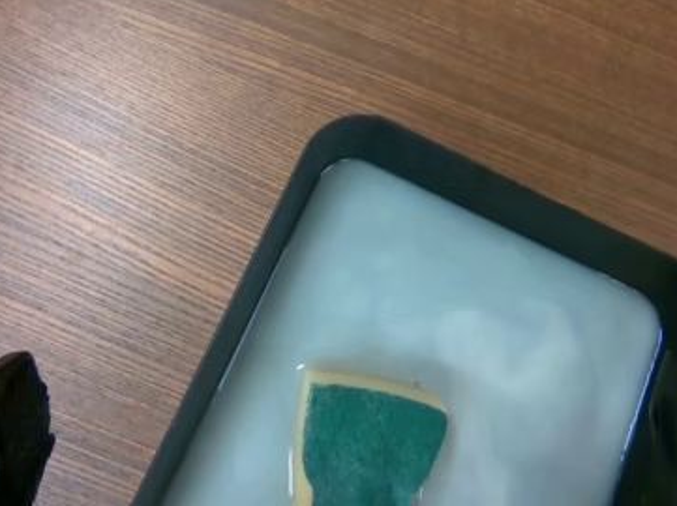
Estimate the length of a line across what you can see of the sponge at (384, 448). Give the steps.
True span ~ 5.2 cm
Edges: (297, 435), (436, 456)
Span in pixels = sqrt((436 - 297)**2 + (456 - 435)**2) = 141 px
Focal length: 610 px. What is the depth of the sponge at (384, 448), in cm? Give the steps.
Depth = focal length * true span / span in pixels = 610 * 5.2 / 141 = 22.5 cm
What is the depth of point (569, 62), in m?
0.31
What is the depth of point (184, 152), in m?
0.27
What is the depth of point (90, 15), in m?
0.28
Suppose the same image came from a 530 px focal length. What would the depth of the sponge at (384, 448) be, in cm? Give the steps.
Depth = focal length * true span / span in pixels = 530 * 5.2 / 141 = 19.5 cm
